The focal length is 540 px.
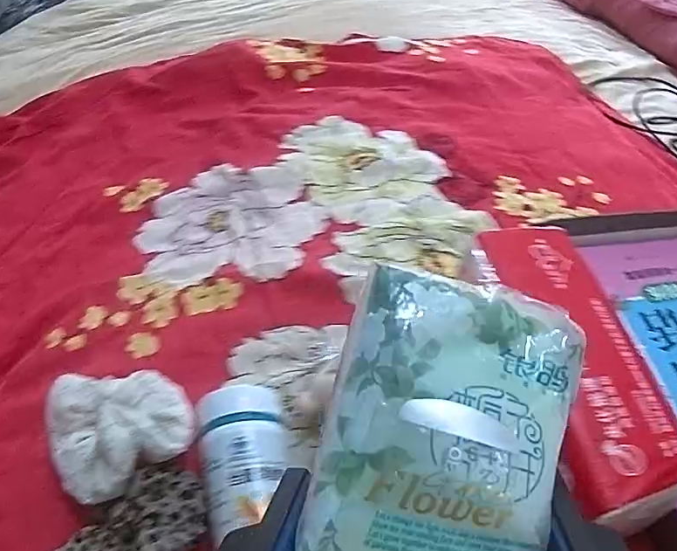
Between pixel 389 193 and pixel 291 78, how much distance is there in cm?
24.4

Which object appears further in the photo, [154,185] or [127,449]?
[154,185]

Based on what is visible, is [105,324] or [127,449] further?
[105,324]

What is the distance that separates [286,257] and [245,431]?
17.4 centimetres

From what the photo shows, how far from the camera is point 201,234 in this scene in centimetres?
44.3

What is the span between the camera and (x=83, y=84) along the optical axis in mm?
609

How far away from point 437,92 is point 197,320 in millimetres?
410

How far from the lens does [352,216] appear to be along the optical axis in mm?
451

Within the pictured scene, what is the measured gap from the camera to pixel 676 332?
1.158 feet

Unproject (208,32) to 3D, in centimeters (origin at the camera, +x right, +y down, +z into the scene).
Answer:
(-22.1, -39.3, 79.0)

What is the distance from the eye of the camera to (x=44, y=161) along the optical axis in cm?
53.3

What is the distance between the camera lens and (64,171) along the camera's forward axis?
517 millimetres

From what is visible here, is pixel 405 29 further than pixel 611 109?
Yes

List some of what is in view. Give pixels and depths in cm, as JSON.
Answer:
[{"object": "leopard scrunchie", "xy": [126, 534], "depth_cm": 24.7}, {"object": "red floral blanket", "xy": [82, 220], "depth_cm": 46.1}, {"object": "white pill bottle", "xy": [241, 457], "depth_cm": 25.5}, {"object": "green flowered tissue pack", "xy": [444, 457], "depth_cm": 9.3}, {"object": "white scrunchie", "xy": [117, 432], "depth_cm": 25.6}, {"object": "red tissue box", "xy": [605, 379], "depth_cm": 23.5}]

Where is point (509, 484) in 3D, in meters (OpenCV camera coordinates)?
(0.031, 0.039, 0.091)

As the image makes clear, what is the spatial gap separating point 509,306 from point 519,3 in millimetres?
1059

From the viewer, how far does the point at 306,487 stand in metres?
0.105

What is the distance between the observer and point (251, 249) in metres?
0.424
